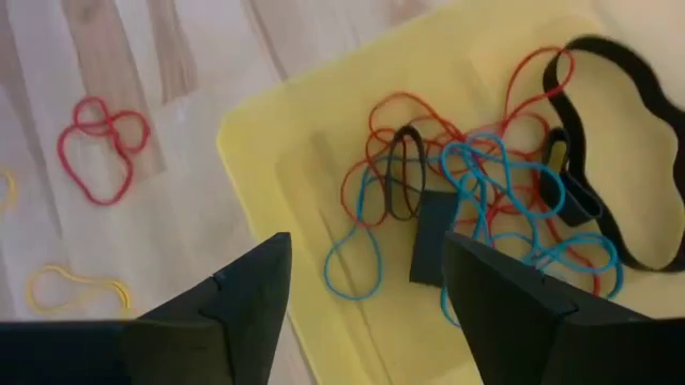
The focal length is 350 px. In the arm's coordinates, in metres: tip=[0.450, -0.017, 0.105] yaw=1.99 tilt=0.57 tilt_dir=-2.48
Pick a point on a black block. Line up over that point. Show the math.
Black block: at (430, 241)
Where the gripper would land: (386, 255)
Error right in the picture: about 0.027 m
Error up in the picture: about 0.008 m
Picture right, in the arm's axes = (cos(yaw), sin(yaw)) = (cos(1.99), sin(1.99)) = (-0.407, 0.913)
Picture up, in the arm's axes = (-sin(yaw), cos(yaw)) = (-0.913, -0.407)
Move = error right * picture right + error up * picture up = 0.027 * (-0.407, 0.913) + 0.008 * (-0.913, -0.407) = (-0.018, 0.021) m
Goal = tip + move = (0.450, -0.017) + (-0.018, 0.021) = (0.432, 0.004) m
Distance to move = sqrt((-0.018)^2 + 0.021^2) = 0.028 m
Lined up before the move (within 0.02 m)? 0.028 >= 0.02, so no
